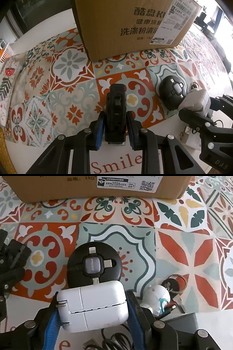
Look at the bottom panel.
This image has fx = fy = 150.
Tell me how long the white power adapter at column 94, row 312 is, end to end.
Approx. 42 mm
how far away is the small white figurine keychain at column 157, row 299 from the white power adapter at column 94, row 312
Approx. 67 mm
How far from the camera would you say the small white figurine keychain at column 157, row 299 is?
Approx. 124 mm
